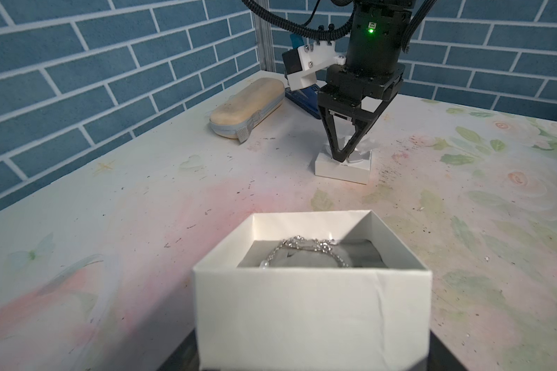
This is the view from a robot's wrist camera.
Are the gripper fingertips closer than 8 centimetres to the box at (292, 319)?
Yes
